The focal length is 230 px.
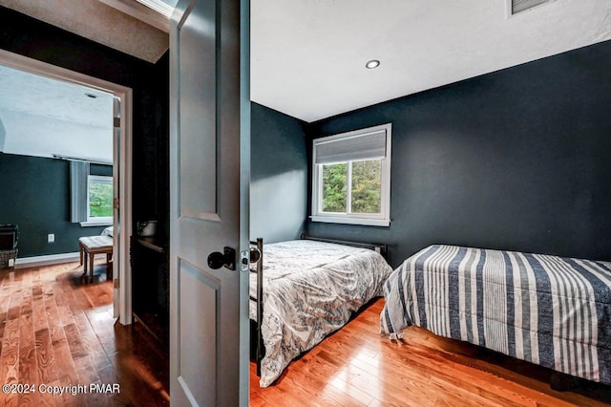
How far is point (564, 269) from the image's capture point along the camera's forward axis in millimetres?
1591

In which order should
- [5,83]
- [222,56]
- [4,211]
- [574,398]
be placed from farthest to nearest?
[4,211] > [5,83] > [574,398] > [222,56]

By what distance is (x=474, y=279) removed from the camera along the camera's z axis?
5.22 ft

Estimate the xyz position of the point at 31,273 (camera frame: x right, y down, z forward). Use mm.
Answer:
(-4063, 1042, 3484)

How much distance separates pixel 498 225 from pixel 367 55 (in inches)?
79.5

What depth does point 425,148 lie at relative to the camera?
2.67 metres

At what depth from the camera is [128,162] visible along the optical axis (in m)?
2.02

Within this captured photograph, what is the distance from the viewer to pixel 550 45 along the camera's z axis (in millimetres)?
1891

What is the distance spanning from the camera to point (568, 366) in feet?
4.28

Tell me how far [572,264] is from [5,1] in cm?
414

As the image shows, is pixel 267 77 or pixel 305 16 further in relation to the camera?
pixel 267 77

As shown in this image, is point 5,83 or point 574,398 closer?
point 574,398

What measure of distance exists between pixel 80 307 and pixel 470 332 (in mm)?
3471

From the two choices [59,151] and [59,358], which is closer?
[59,358]

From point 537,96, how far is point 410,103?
43.5 inches

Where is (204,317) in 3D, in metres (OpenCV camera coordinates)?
(-0.39, 0.44, 0.90)

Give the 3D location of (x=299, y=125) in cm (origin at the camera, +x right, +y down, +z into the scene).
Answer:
(-9, -119, 359)

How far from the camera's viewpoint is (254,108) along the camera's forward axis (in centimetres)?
300

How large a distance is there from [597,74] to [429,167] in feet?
4.49

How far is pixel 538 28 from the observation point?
67.2 inches

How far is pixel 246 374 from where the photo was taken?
759 millimetres

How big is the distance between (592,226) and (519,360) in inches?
48.4

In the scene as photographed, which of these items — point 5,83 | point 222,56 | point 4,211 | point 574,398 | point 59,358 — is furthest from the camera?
point 4,211
